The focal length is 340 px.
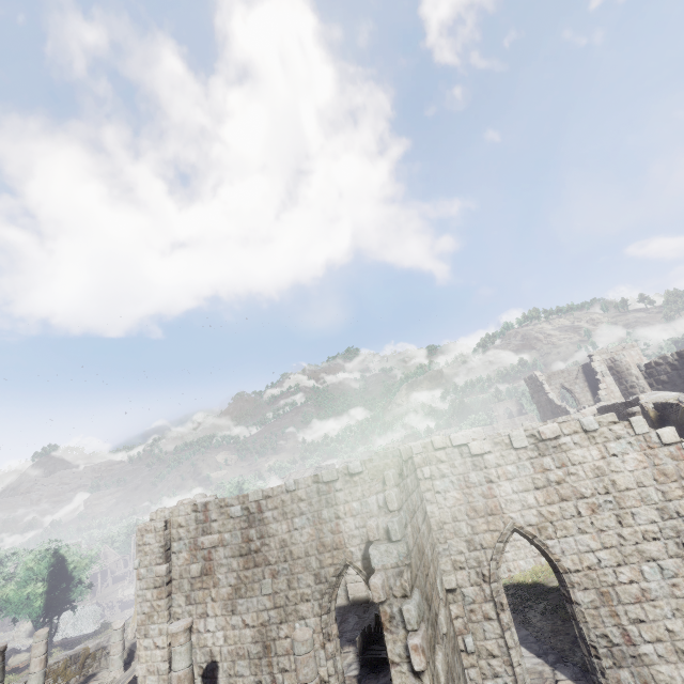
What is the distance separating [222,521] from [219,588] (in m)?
2.11

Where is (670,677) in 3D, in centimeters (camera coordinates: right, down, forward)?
(785, 800, 816)

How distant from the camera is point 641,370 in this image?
742 inches

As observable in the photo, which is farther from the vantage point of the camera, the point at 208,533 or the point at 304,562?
the point at 208,533

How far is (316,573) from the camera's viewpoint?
11.2m

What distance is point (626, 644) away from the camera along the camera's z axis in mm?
8539

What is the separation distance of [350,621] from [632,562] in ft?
42.9

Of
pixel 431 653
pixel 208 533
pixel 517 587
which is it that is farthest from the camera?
pixel 517 587

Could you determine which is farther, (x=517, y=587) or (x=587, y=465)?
(x=517, y=587)

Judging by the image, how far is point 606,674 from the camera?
845cm

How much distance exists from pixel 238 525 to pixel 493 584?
8.46 m

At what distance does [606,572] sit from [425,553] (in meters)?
5.03

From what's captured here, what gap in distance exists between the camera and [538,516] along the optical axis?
31.9 ft

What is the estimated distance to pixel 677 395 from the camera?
12367 mm

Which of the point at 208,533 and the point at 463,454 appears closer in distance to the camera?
the point at 463,454

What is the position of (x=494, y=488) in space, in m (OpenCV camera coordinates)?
(4.57, 4.41, 10.27)

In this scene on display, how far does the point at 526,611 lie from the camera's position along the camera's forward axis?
1362 centimetres

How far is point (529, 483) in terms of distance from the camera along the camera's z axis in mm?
10039

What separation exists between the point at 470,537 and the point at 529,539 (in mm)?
1601

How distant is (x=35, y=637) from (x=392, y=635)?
17.7 meters

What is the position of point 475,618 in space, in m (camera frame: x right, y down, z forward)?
(3.70, 7.69, 9.52)

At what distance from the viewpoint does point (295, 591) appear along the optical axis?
11195 millimetres

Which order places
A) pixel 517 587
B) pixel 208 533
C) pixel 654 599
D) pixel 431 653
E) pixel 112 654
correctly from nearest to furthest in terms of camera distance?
pixel 431 653 < pixel 654 599 < pixel 208 533 < pixel 517 587 < pixel 112 654
